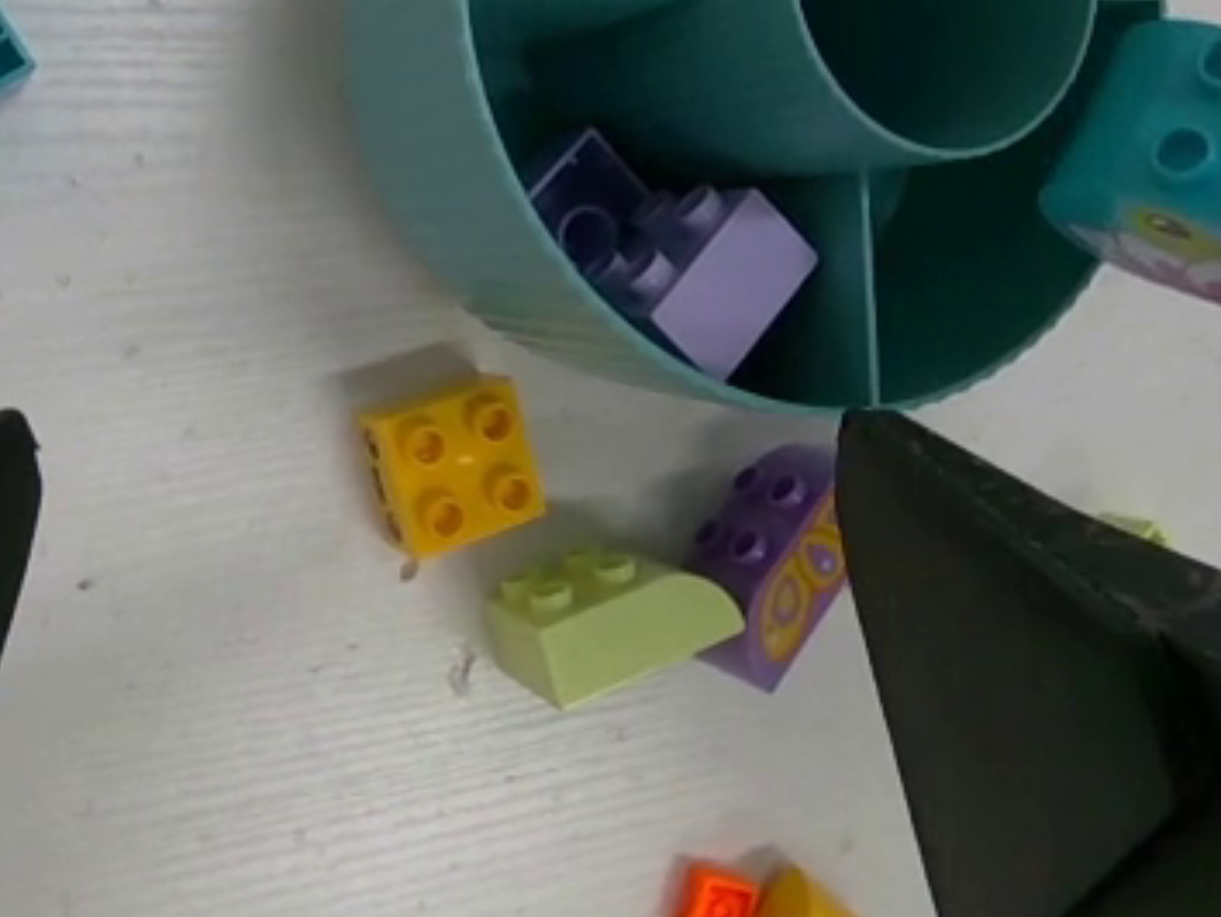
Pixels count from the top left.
Not the length, the width: how wide is the yellow square brick at (450, 456), in centimetres? Digits only. 3.3
From where the camera stands, is the purple four-stud lego at (701, 267) or the purple brick at (770, 549) closer? purple four-stud lego
